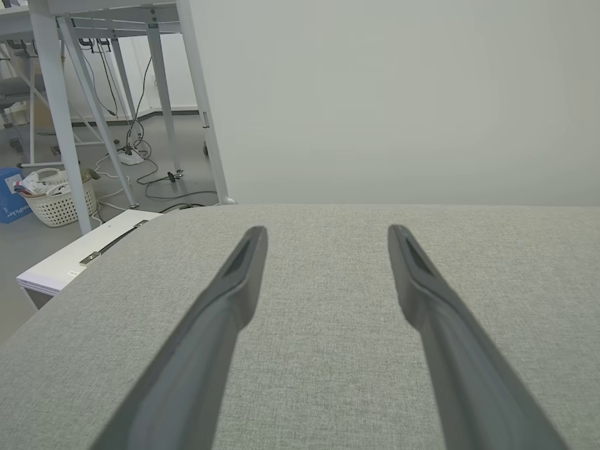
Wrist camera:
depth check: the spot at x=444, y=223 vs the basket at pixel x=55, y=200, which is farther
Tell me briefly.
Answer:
Looks like the basket at pixel x=55, y=200.
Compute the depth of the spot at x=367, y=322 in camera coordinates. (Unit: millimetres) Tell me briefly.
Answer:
About 263 mm from the camera.
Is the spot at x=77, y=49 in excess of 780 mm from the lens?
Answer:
yep
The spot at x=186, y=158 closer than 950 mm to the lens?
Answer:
nope
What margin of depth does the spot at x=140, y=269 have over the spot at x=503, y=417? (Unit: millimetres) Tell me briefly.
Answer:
About 319 mm.
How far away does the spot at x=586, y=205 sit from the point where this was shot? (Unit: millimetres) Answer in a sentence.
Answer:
The depth is 603 mm.
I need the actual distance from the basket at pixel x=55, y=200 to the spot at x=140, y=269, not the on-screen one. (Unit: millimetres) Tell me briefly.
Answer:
Estimated: 1150 mm.
